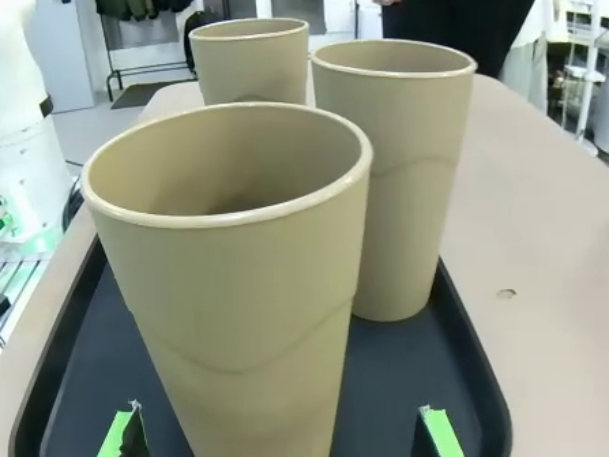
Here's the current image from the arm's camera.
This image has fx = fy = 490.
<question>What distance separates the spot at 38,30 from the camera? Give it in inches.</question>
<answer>The depth is 127.7 inches.</answer>
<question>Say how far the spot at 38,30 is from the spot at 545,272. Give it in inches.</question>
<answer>Estimated: 156.9 inches.</answer>
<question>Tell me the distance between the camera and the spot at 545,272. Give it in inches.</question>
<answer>The spot at 545,272 sits about 13.8 inches away.</answer>
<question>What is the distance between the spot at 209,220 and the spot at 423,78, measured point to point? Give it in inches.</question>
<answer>approx 5.6 inches</answer>
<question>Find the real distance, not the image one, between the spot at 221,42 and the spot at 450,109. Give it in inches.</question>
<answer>6.4 inches</answer>
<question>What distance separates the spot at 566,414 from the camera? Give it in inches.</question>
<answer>Depth: 9.4 inches.</answer>
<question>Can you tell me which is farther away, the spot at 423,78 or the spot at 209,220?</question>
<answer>The spot at 423,78, it's more distant.</answer>
